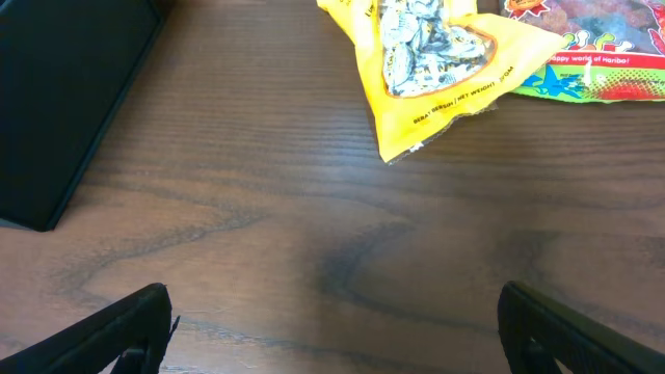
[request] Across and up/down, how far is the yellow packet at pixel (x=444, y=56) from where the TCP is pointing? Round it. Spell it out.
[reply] Right six centimetres and up six centimetres
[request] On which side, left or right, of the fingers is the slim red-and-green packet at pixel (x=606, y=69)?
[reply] Right
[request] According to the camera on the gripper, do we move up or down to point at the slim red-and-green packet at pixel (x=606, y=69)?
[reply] Up
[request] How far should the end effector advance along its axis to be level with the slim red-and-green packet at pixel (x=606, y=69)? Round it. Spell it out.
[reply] Fourteen centimetres
